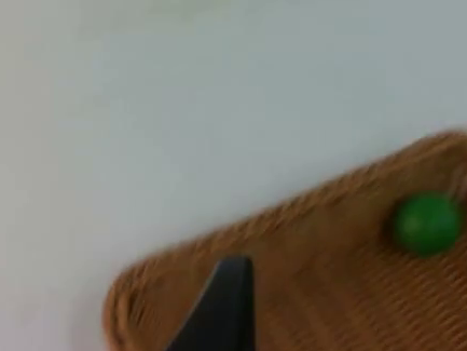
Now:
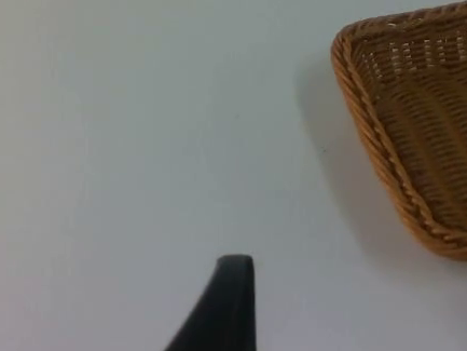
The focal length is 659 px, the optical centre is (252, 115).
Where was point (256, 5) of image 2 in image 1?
[7, 204]
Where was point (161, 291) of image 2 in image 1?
out of view
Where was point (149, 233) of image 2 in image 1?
out of view
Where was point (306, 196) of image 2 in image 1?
out of view
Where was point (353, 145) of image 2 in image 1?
out of view
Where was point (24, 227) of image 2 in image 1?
out of view
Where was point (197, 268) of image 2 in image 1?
out of view
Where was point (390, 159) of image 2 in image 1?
out of view
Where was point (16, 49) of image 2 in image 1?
out of view
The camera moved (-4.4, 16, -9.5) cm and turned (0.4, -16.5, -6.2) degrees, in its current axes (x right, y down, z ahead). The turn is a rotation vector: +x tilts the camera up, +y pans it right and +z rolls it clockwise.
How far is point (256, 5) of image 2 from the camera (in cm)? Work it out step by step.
In image 1: (7, 204)
Lens distortion: small
Corrected for the turn = (7, 204) rotated by (-0.4, 16.5, 6.2) degrees = (199, 188)
Shift in y = 188 - 5 = 183 px
Pixels from centre = 188 - 115 = 73 px
Depth = (focal length × move down - pixels from centre × move ahead) / shift = (659 × 16 - 73 × (-9.5)) / 183 = (10544 - (-693.5)) / 183 = 11237.5 / 183 = 61.4 cm
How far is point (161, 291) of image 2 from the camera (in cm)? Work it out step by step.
In image 1: out of view, so can't triangulate
Estimated depth ≈ 43.3 cm
